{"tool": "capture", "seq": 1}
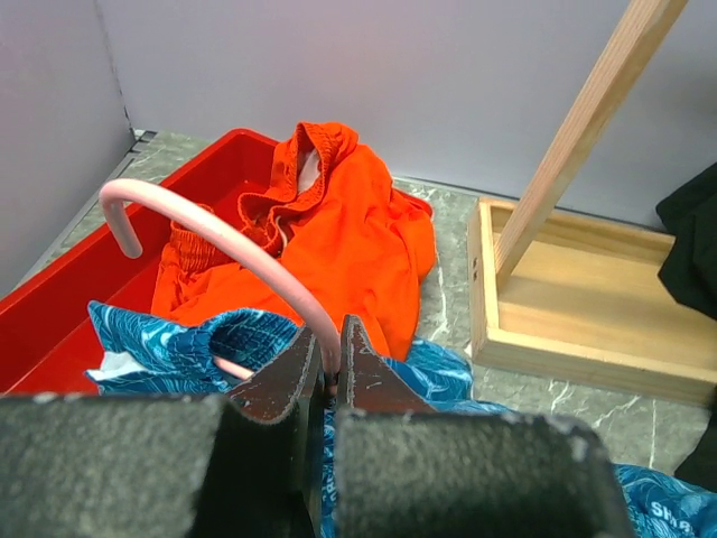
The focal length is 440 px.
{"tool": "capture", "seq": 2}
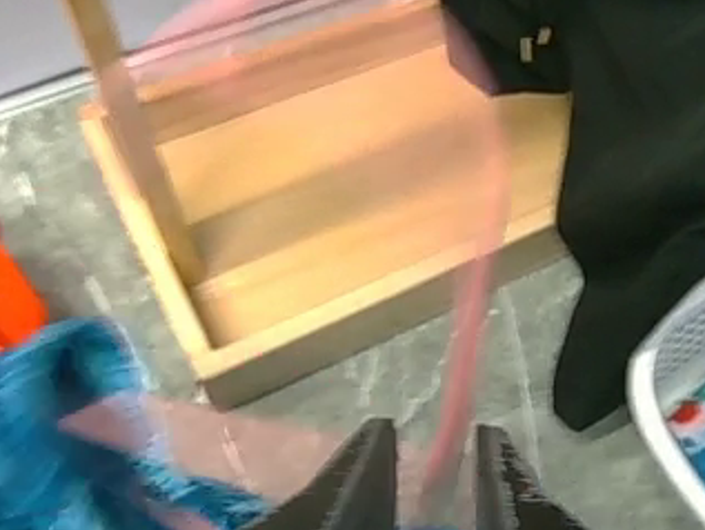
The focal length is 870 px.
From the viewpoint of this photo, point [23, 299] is 54 cm away.
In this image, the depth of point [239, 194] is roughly 66 cm.
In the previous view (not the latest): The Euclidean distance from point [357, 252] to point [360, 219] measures 4 cm.
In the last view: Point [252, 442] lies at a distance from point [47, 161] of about 28 cm.
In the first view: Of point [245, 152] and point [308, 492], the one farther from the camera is point [245, 152].
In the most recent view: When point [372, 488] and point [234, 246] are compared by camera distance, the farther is point [234, 246].
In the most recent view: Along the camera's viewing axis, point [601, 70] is 56 cm out.
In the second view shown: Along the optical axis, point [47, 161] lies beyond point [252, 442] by 13 cm.
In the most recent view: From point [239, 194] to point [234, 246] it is 4 cm.
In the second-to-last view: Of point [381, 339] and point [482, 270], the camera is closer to point [381, 339].
